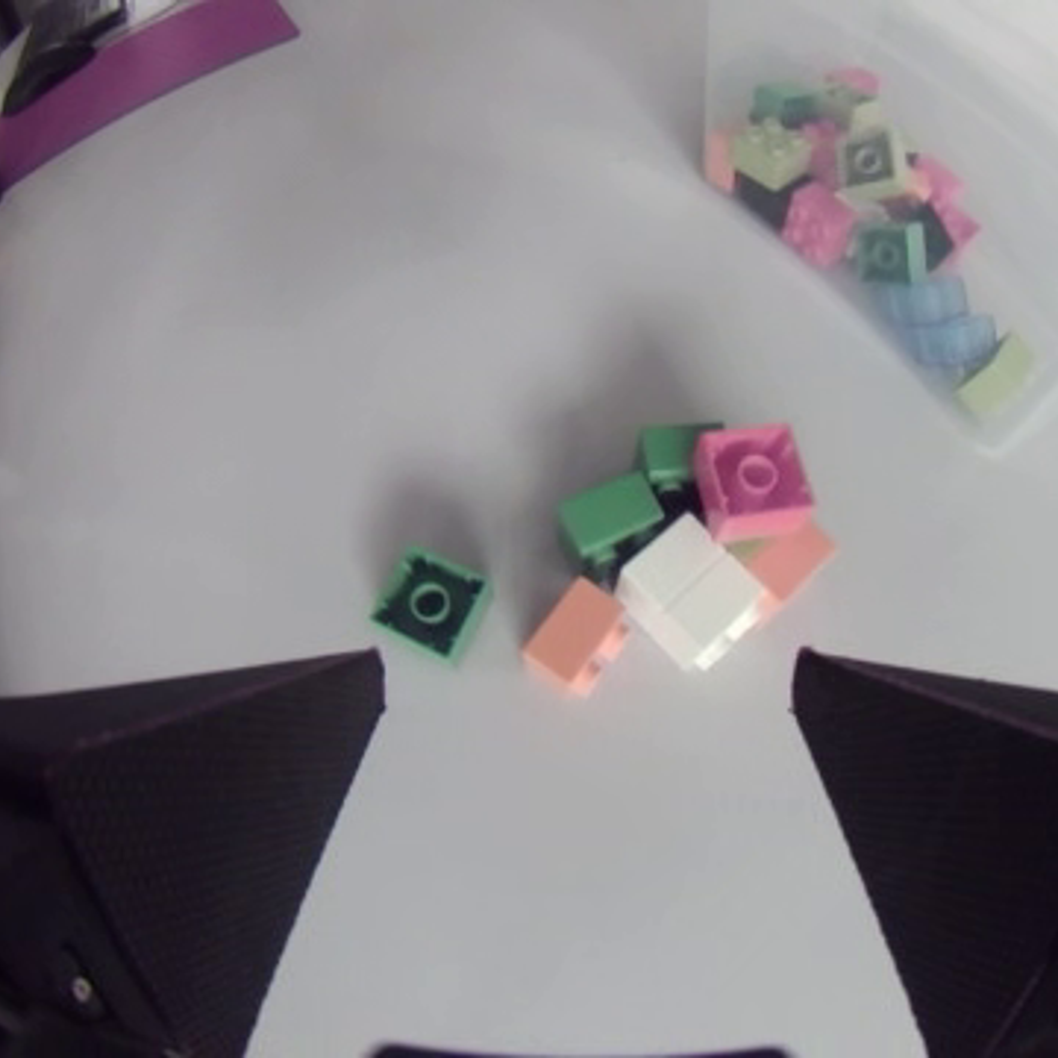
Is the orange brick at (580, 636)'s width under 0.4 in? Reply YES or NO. NO
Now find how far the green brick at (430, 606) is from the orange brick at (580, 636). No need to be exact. Around 2 in
